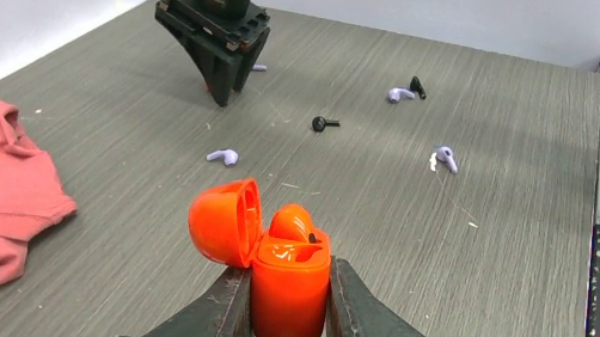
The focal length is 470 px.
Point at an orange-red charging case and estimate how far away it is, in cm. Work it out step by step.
Location: (286, 256)
Edge pixels: (224, 184), (321, 331)
Apparent span = sqrt((321 - 224)**2 + (331 - 184)**2) = 176 px
True span ~ 4.8 cm
Depth = focal length * true span / apparent span = 470 * 4.8 / 176 = 12.8 cm
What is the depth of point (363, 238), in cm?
40.3
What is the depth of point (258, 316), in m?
0.13
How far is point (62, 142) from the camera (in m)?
0.51
